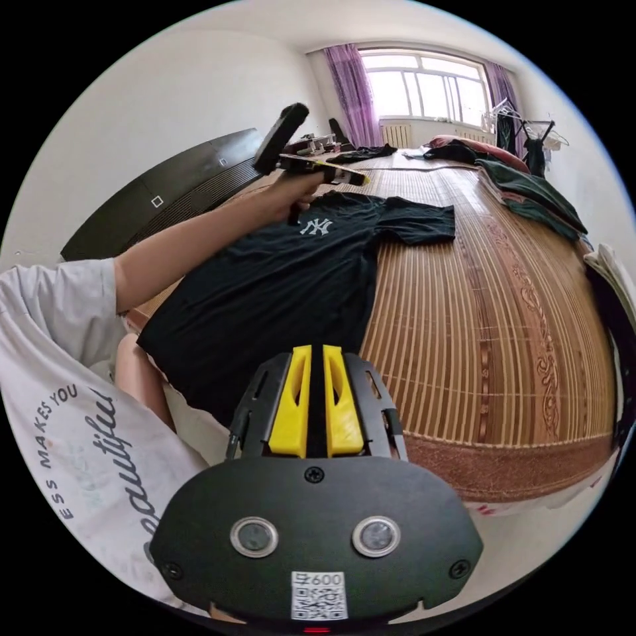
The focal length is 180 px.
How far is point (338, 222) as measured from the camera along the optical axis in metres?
0.52

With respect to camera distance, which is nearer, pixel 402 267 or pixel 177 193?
pixel 402 267

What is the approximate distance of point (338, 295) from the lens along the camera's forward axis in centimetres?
35.6

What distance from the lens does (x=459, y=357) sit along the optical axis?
8.98 inches

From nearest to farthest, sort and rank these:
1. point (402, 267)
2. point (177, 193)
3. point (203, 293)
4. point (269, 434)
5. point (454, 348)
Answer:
1. point (269, 434)
2. point (454, 348)
3. point (402, 267)
4. point (203, 293)
5. point (177, 193)

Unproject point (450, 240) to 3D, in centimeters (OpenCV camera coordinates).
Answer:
(32.7, -21.4, 36.1)

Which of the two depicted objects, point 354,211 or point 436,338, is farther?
point 354,211

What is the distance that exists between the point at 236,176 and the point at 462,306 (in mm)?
2245

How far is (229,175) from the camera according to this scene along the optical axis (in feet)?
4.57

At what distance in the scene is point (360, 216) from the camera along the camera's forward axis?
0.51 meters

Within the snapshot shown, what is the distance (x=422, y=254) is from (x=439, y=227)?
0.13 metres

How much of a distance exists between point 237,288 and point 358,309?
312 millimetres

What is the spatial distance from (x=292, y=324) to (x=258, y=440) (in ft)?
0.97

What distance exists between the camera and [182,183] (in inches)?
41.32

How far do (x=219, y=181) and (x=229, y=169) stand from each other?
20.0cm

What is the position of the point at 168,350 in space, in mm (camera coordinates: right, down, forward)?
(-410, 61, 413)

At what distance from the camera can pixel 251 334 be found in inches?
14.10

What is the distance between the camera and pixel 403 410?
216mm

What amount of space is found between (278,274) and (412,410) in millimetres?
396

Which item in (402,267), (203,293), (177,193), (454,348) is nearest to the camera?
(454,348)

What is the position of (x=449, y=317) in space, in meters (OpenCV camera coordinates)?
(0.220, -0.018, 0.267)

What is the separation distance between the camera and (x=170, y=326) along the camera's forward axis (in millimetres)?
461

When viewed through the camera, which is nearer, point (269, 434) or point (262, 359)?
point (269, 434)
